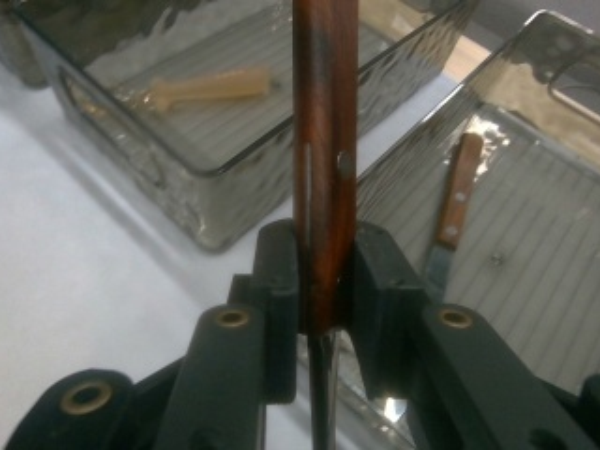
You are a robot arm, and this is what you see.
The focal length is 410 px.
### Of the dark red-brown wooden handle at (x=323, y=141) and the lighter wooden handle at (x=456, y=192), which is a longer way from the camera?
Of the dark red-brown wooden handle at (x=323, y=141) and the lighter wooden handle at (x=456, y=192), the camera is farther from the lighter wooden handle.

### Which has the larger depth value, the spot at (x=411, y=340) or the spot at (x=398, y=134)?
Between the spot at (x=411, y=340) and the spot at (x=398, y=134), the one lying at greater depth is the spot at (x=398, y=134).

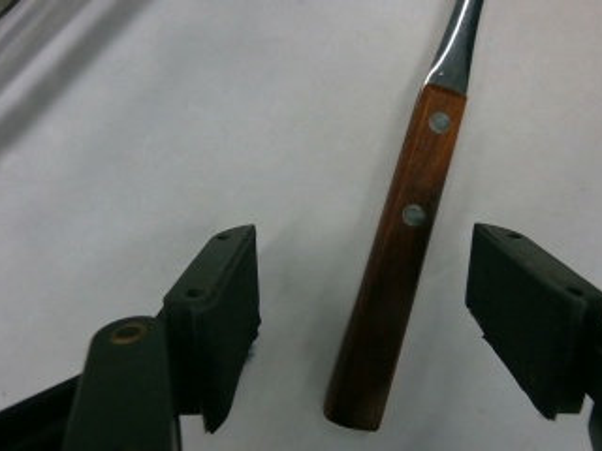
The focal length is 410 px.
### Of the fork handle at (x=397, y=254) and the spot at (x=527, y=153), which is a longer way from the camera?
Of the fork handle at (x=397, y=254) and the spot at (x=527, y=153), the camera is farther from the spot at (x=527, y=153).

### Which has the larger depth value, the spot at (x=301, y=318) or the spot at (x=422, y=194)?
Between the spot at (x=301, y=318) and the spot at (x=422, y=194), the one lying at greater depth is the spot at (x=301, y=318).

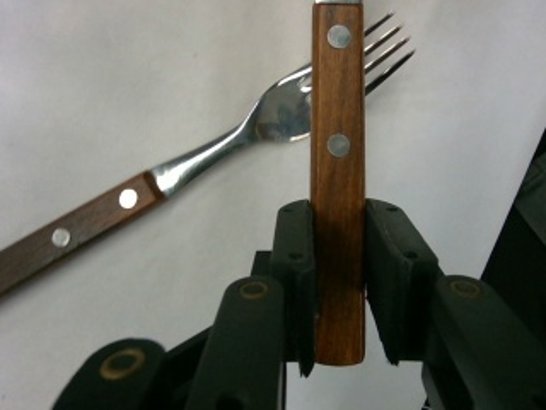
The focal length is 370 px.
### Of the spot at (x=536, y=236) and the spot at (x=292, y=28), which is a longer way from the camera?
Of the spot at (x=536, y=236) and the spot at (x=292, y=28), the camera is farther from the spot at (x=536, y=236).

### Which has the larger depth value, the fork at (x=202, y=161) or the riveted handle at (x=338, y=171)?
Between the fork at (x=202, y=161) and the riveted handle at (x=338, y=171), the one lying at greater depth is the fork.

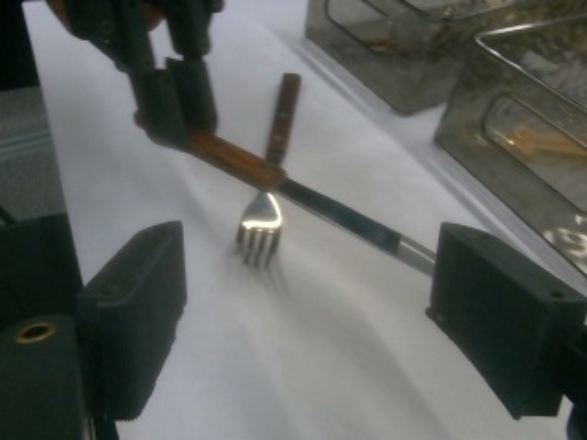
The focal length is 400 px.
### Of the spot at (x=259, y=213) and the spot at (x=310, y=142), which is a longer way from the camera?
Of the spot at (x=259, y=213) and the spot at (x=310, y=142), the camera is farther from the spot at (x=310, y=142).

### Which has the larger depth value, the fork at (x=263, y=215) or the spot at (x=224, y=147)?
Between the fork at (x=263, y=215) and the spot at (x=224, y=147), the one lying at greater depth is the fork at (x=263, y=215).

